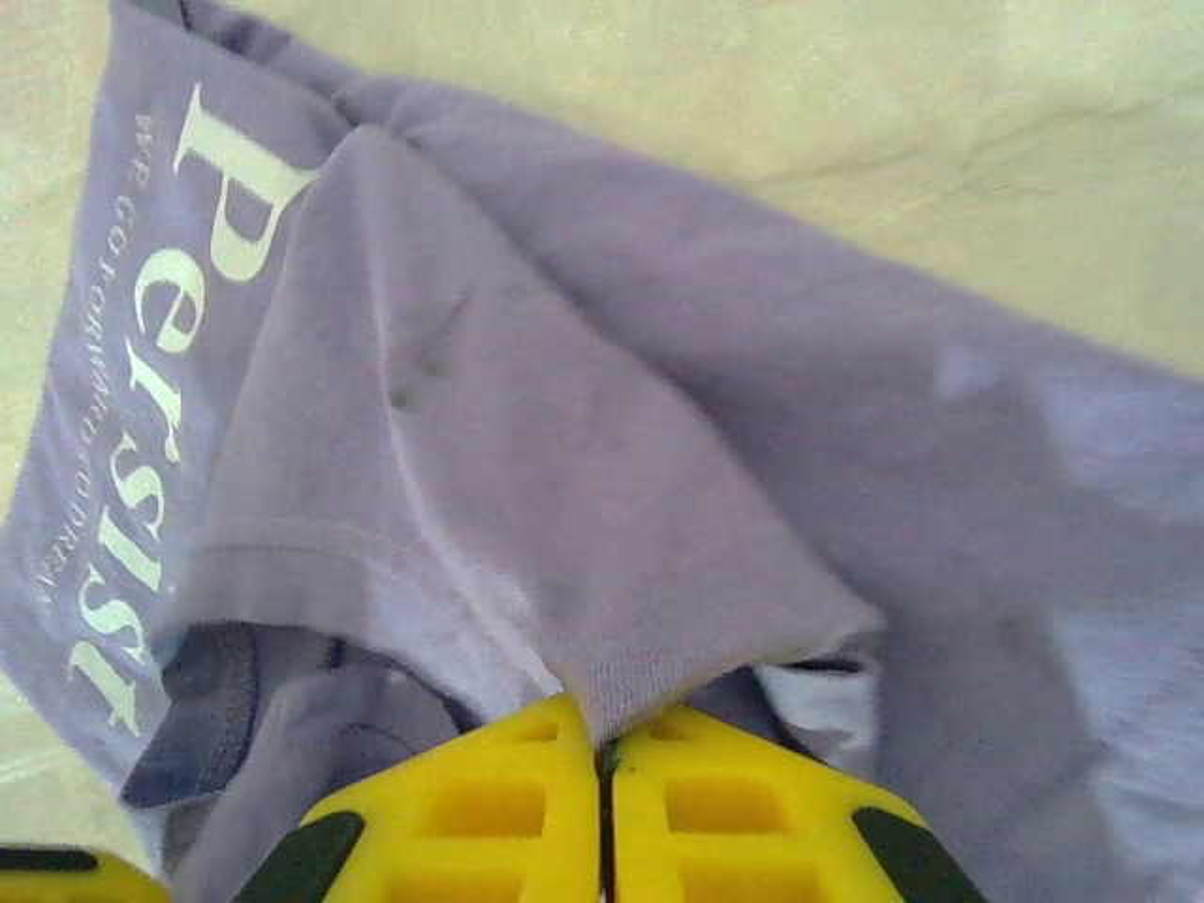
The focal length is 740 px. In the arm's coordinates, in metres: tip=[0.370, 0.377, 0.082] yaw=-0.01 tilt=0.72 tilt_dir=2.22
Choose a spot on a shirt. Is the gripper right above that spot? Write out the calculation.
Shirt: pixel (567, 433)
Going straight down, the gripper lands at: (743, 658)
Error right in the image ≈ -0.019 m
Error up in the image ≈ 0.041 m
Image right, in the arm's axes = (cos(yaw), sin(yaw)) = (cos(-0.01), sin(-0.01)) = (1.000, -0.010)
Image up, in the arm's axes = (-sin(yaw), cos(yaw)) = (0.010, 1.000)
Move = error right × image right + error up × image up = -0.019 × (1.000, -0.010) + 0.041 × (0.010, 1.000) = (-0.019, 0.041) m
New position = tip + move = (0.370, 0.377) + (-0.019, 0.041) = (0.351, 0.418) m
Distance to move = √((-0.019)² + 0.041²) = 0.045 m
Lined up (within 0.02 m)? 0.045 ≥ 0.02, so no
